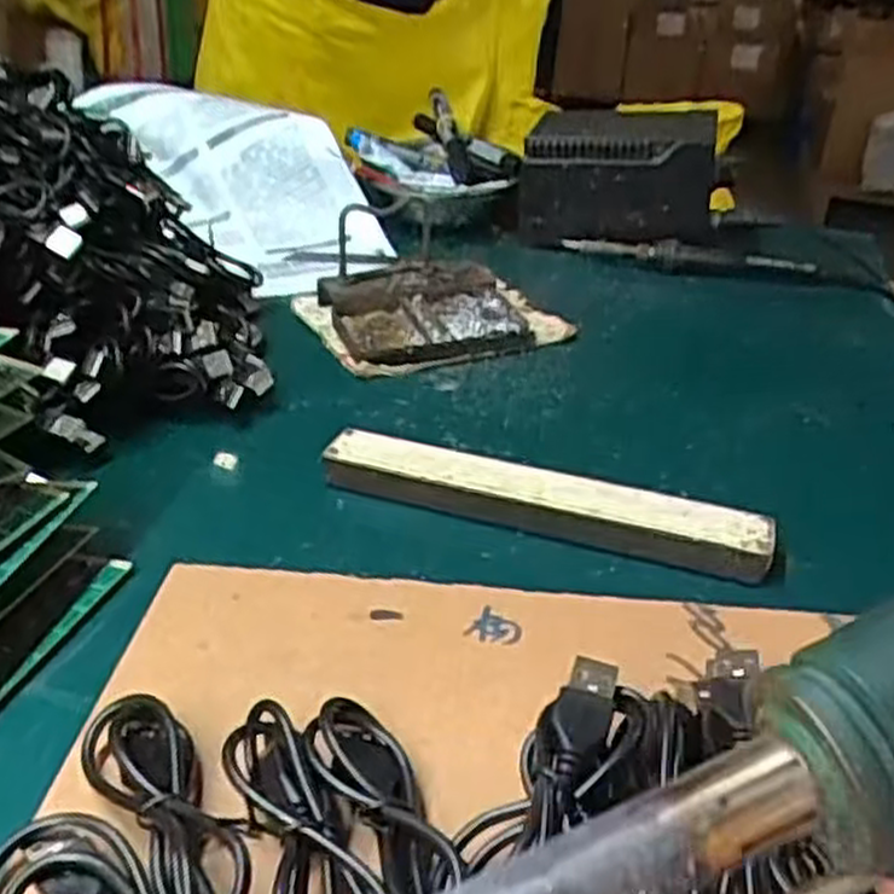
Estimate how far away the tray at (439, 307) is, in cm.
58.7
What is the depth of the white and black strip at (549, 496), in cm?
41.8
